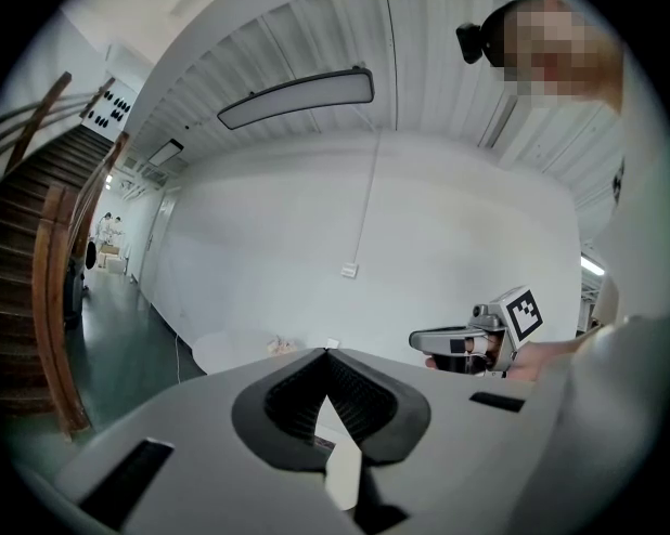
The z-distance from the camera to pixel [391, 253] is 1.02 metres.
The distance between the lens and pixel [295, 212] is 1.26 metres.
The scene depth at pixel [420, 153] is 1.08 metres.
distance from pixel [349, 219] to pixel [237, 203] is roughly 1.21 metres
